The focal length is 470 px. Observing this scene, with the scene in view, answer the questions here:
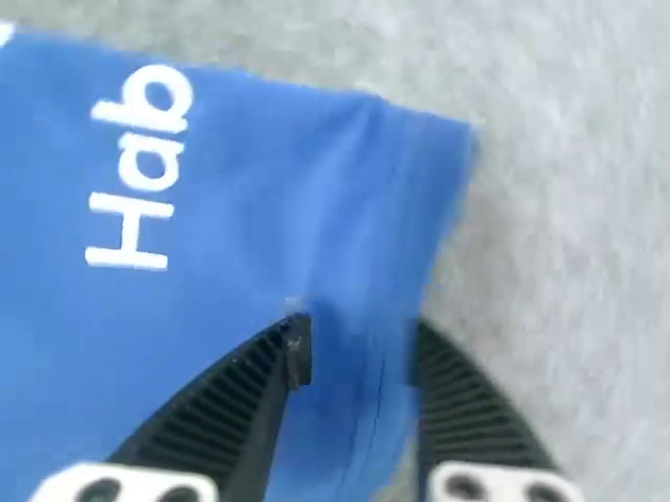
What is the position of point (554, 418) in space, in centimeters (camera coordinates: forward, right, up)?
(21.4, 9.4, -7.6)

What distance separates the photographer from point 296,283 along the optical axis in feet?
0.487

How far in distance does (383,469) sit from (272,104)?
130 millimetres

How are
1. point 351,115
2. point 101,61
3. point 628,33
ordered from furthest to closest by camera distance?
point 628,33, point 351,115, point 101,61

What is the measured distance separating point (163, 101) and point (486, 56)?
0.360 ft

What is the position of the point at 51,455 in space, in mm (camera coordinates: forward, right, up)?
(134, -84, -58)

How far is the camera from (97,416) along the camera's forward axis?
5.31 inches

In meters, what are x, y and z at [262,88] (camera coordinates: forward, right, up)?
(0.138, -0.024, 0.048)

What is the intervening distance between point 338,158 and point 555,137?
0.094m

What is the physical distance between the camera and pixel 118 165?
0.127m

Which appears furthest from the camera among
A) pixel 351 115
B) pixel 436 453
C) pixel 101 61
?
pixel 351 115

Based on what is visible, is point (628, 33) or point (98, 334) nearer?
point (98, 334)

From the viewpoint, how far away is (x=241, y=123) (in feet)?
0.444

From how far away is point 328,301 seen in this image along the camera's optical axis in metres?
0.152

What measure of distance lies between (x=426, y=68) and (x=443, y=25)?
1.5cm

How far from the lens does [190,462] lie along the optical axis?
3.16 inches

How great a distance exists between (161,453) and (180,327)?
0.198 feet

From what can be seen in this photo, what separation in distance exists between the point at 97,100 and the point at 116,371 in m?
0.074

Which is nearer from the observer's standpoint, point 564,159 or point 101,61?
point 101,61

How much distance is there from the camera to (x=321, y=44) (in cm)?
14.6

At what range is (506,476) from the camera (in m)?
0.076

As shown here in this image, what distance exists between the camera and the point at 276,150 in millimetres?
140
